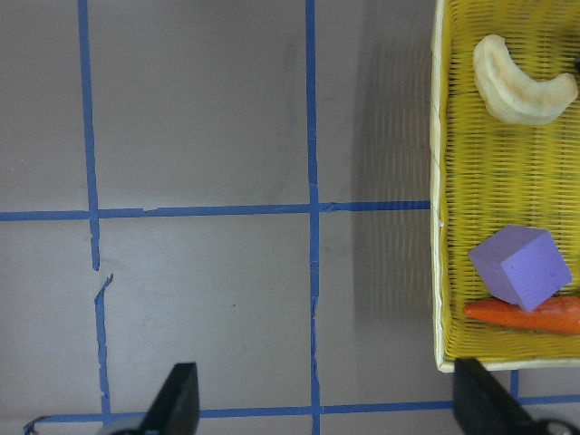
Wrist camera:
Please determine how far apart the point at (63, 246) and the point at (179, 63) are.
1. 0.239 m
2. 0.171 m
-> 1
How far from the camera would you say the point at (71, 245) is?
1. 0.471 m
2. 3.336 m
3. 0.904 m
4. 1.736 m
-> 1
Taking depth into account, what's the distance between the point at (523, 337) and the point at (217, 91)?
1. 0.427 m
2. 4.259 m
3. 0.919 m
4. 1.978 m
-> 1
what depth is the point at (217, 91) at
1. 0.459 m
2. 0.254 m
-> 1
From the point at (109, 318), how far is the point at (71, 245)?
1. 0.044 m
2. 0.093 m
3. 0.199 m
-> 2
